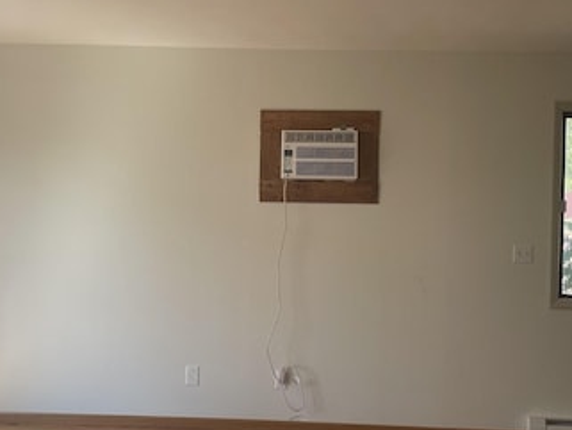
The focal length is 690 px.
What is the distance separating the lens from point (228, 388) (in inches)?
167

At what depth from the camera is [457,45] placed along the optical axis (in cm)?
406

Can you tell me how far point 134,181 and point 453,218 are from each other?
195 centimetres

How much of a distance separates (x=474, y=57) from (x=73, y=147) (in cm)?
250

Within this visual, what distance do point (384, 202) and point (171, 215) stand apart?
4.24 feet

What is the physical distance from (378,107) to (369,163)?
0.34 meters

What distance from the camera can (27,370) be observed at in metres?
4.18

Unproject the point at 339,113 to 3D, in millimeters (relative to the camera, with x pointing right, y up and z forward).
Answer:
(319, 616, 4194)

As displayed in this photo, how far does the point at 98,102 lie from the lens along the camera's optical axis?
416 centimetres

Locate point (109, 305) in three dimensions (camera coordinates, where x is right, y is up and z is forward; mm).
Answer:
(-1088, -559, 4188)

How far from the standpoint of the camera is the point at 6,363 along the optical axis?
4178 millimetres

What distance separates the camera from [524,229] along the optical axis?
4.23m

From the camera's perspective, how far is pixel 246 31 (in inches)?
148

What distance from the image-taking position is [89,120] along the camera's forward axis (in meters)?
4.17

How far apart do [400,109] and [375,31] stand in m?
0.63

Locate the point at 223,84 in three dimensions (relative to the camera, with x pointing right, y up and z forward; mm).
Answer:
(-385, 797, 4190)

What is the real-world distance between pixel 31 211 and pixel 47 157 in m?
0.35

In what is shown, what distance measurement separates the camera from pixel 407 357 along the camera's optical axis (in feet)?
13.9
